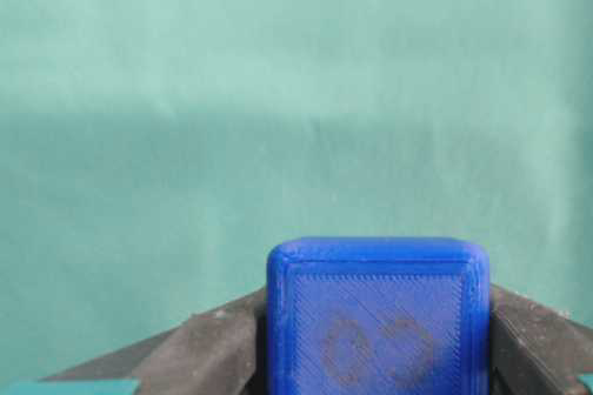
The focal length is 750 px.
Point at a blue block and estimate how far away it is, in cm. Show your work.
Location: (378, 347)
Endpoints: (267, 345), (487, 345)
Apparent span = 487 - 267 = 220 px
Real span ≈ 3.9 cm
Distance = focal length × real span / apparent span = 750 × 3.9 / 220 = 13.3 cm
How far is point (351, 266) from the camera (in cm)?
13.3
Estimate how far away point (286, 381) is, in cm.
13.3
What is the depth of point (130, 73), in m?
0.27
